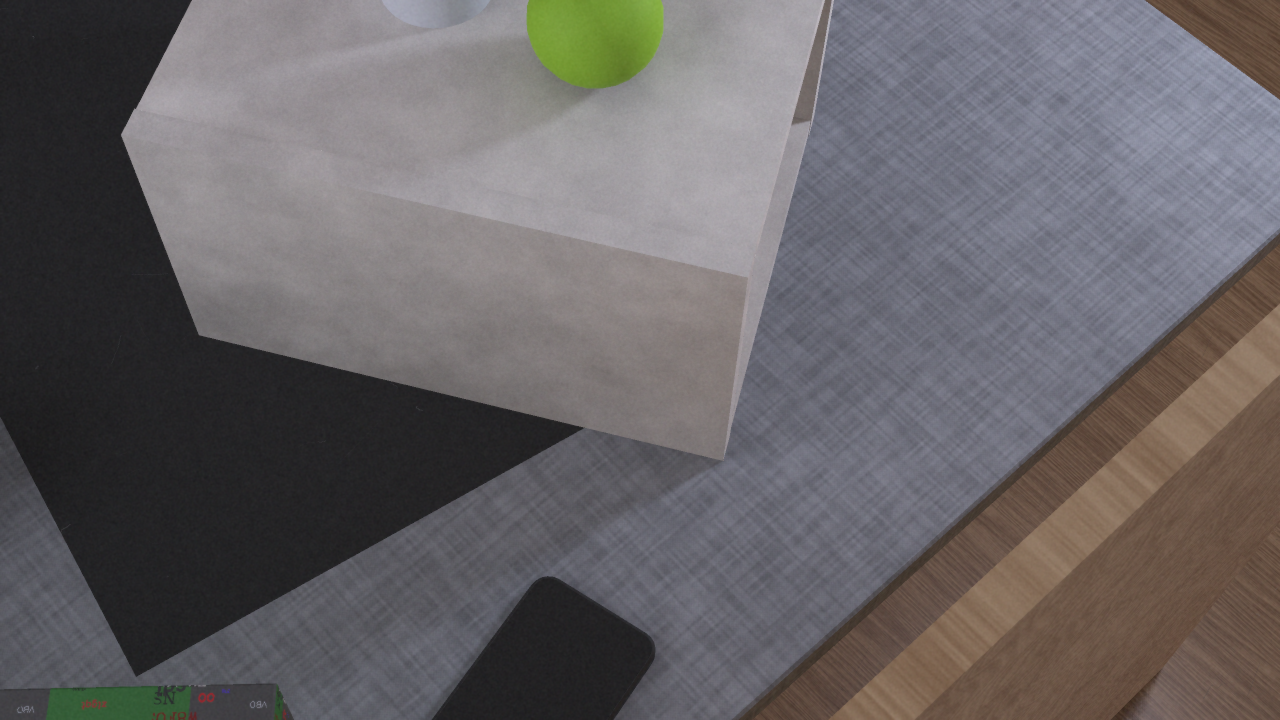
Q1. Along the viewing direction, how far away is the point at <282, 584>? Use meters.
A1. The point at <282, 584> sits about 0.929 metres away.

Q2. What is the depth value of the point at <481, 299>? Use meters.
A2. That's 0.887 metres.

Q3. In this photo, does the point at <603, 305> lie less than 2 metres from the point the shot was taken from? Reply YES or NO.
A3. YES.

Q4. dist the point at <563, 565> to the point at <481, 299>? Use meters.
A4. About 0.156 metres apart.

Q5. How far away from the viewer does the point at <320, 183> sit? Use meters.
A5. It's about 0.833 metres away.

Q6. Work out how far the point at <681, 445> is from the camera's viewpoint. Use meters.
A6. Close to 0.968 metres.

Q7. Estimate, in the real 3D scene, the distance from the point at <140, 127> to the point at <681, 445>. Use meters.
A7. roughly 0.335 metres

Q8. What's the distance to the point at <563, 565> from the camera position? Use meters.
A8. 0.938 metres.

